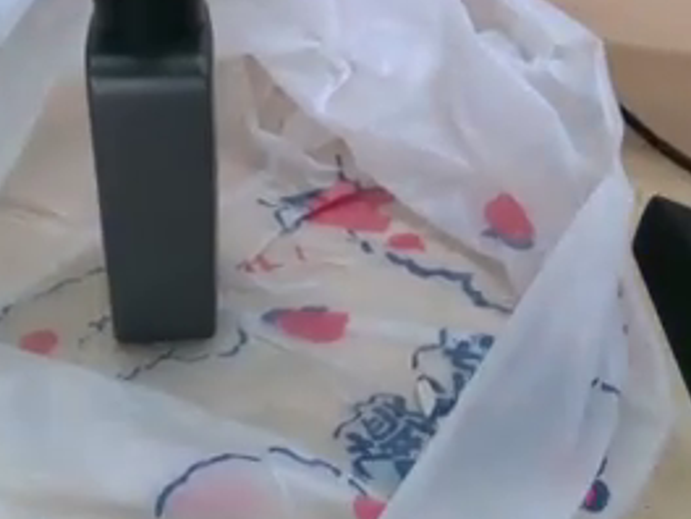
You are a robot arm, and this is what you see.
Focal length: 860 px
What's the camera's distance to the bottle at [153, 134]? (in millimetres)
240 mm
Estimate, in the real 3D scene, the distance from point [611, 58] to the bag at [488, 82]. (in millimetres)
189 mm
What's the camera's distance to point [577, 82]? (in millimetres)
335 mm
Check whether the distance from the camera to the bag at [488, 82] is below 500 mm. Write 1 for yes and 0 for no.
1
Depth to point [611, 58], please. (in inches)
20.1 in
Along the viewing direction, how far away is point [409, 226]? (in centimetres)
35.9 cm
